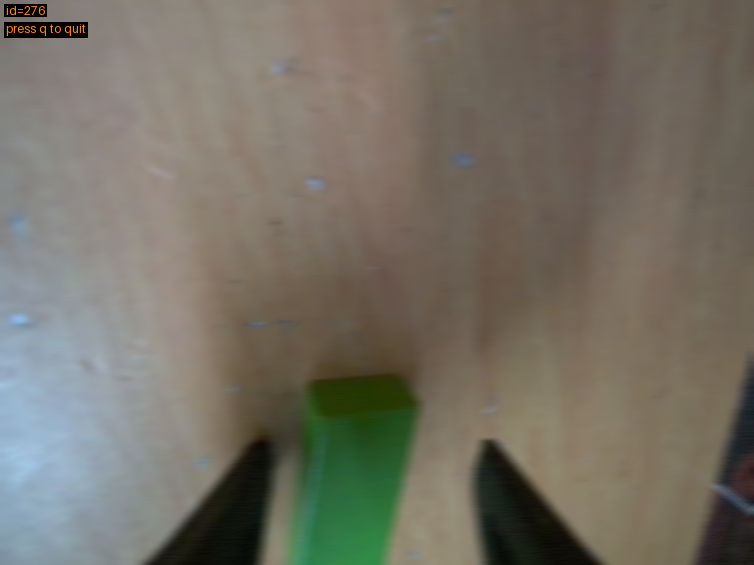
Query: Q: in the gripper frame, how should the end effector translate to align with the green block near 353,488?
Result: Move 3 mm to the left and 0 mm down to align with the green block near 353,488.
